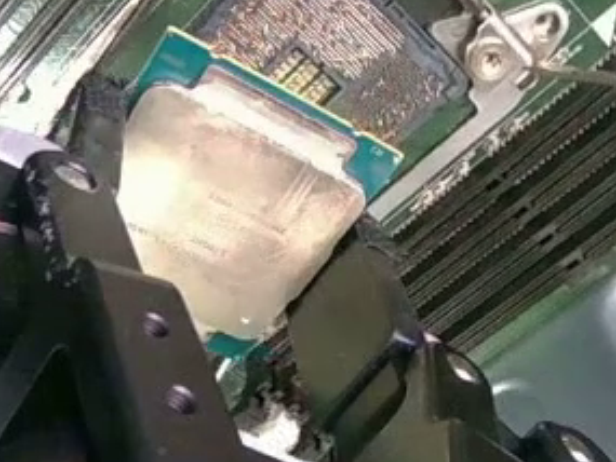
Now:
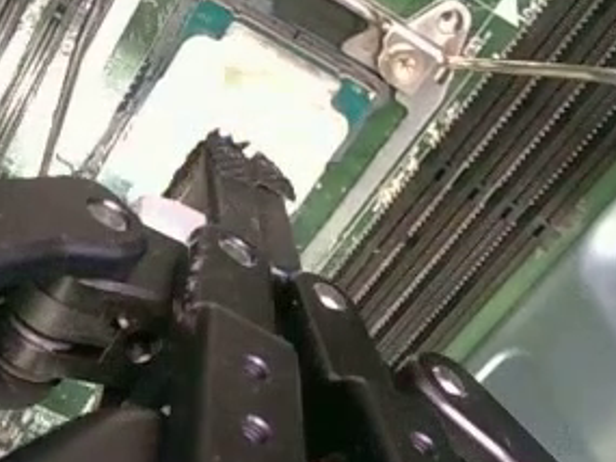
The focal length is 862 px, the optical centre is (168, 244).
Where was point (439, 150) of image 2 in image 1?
[497, 159]
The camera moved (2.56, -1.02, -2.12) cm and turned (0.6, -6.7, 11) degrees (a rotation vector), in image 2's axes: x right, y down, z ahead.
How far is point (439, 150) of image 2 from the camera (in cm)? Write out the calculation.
In image 1: (497, 159)
Lens distortion: small
Without the rotation = (497, 159) rotated by (-0.6, 6.7, -11) degrees = (594, 90)
Disparity in x = 594 - 439 = 155 px
Pixels from centre = 594 - 168 = 426 px
Depth = (focal length · move right - pixels from centre · move ahead) / disparity = (862 · 2.56 - 426 · (-2.12)) / 155 = (2206.72 - (-903.12)) / 155 = 3109.84 / 155 = 20.1 cm
